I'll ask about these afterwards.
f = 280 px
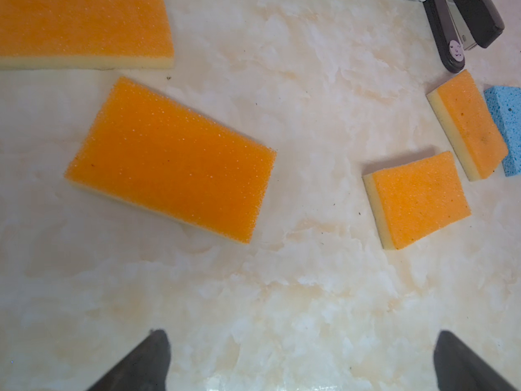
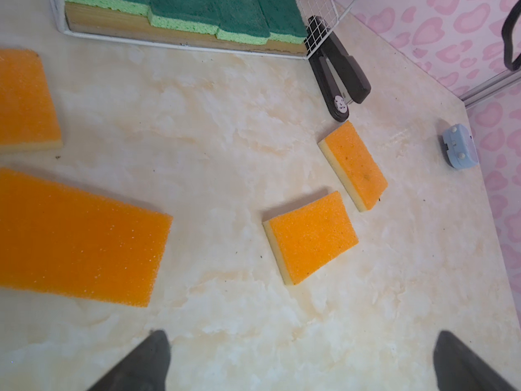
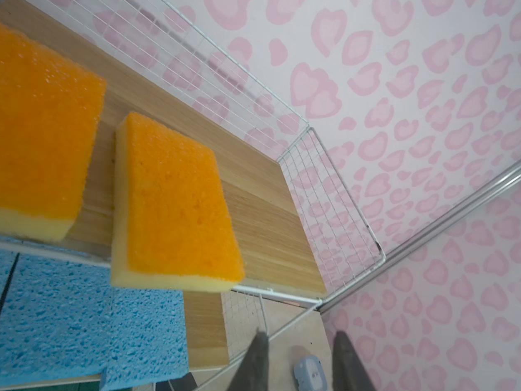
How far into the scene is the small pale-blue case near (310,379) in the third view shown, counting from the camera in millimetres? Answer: That's 700 millimeters.
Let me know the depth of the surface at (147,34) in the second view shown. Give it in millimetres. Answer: The surface at (147,34) in the second view shown sits about 294 millimeters away.
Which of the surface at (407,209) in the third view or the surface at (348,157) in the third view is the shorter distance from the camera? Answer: The nearer one is the surface at (348,157) in the third view.
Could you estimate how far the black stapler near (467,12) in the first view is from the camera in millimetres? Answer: The camera is 296 millimeters from the black stapler near (467,12) in the first view.
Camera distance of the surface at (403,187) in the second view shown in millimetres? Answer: 468 millimeters, roughly.
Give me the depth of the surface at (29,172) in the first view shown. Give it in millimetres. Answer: Looks like 186 millimeters.
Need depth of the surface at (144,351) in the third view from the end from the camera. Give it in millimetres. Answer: Depth: 89 millimeters.
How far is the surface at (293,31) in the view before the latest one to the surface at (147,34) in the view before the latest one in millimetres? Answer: Somewhere around 187 millimeters.
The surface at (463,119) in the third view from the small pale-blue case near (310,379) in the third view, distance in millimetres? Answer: Best guess: 690 millimeters.
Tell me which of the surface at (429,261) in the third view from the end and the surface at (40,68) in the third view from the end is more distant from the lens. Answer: The more distant is the surface at (429,261) in the third view from the end.
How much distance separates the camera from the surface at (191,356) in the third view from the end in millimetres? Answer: I'd say 193 millimeters.
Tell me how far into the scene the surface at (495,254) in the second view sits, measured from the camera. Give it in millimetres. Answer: The camera is 588 millimeters from the surface at (495,254) in the second view.
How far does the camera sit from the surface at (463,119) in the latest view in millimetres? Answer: About 564 millimeters.
